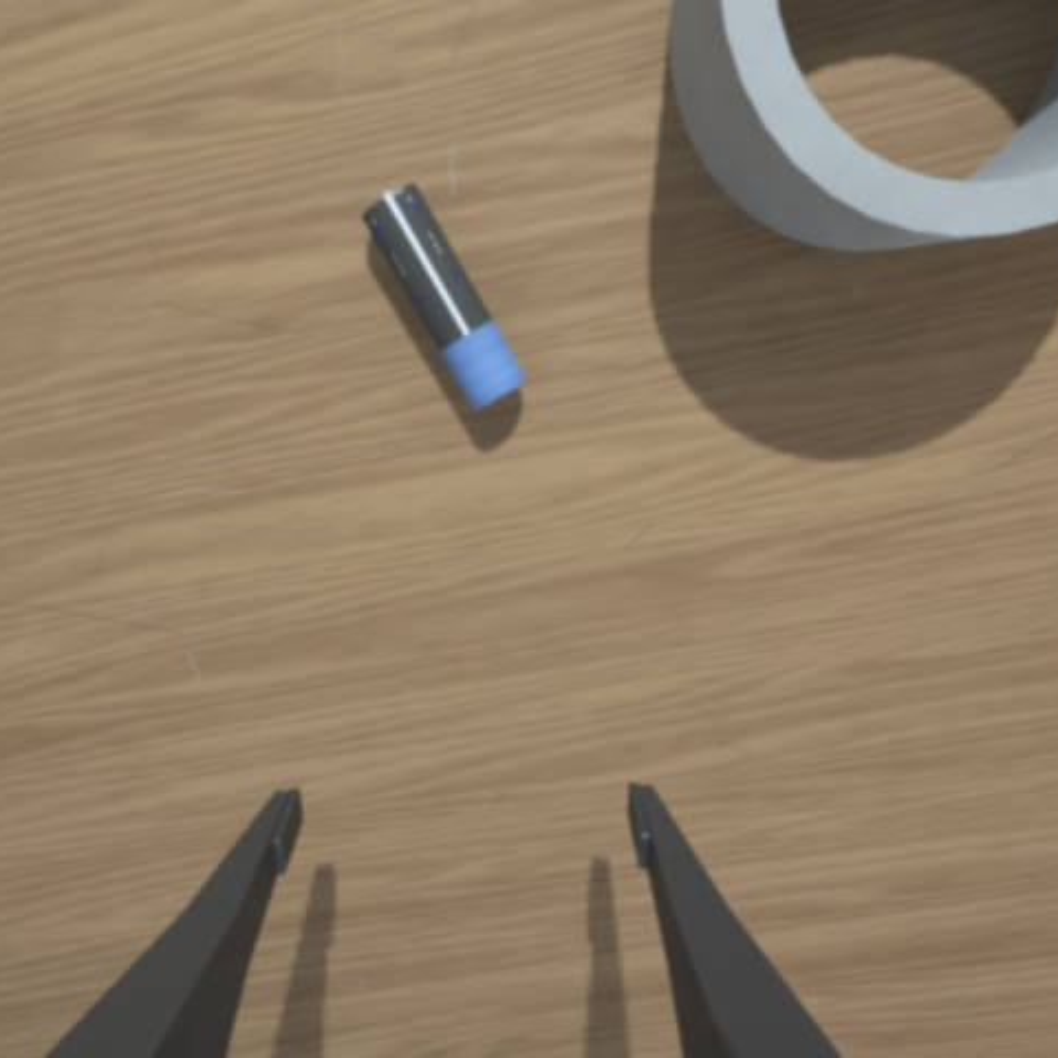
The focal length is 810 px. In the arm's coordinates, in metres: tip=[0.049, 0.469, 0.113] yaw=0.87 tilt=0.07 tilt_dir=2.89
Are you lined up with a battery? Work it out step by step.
Battery: pixel (444, 294)
Going straight down, the gripper lands at: (478, 696)
Error right in the image ≈ -0.004 m
Error up in the image ≈ 0.105 m
Image right, in the arm's axes = (cos(yaw), sin(yaw)) = (cos(0.87), sin(0.87)) = (0.645, 0.764)
Image up, in the arm's axes = (-sin(yaw), cos(yaw)) = (-0.764, 0.645)
Move = error right × image right + error up × image up = -0.004 × (0.645, 0.764) + 0.105 × (-0.764, 0.645) = (-0.083, 0.065) m
Goal = tip + move = (0.049, 0.469) + (-0.083, 0.065) = (-0.034, 0.534) m
Distance to move = √((-0.083)² + 0.065²) = 0.105 m
Lined up (within 0.02 m)? 0.105 ≥ 0.02, so no
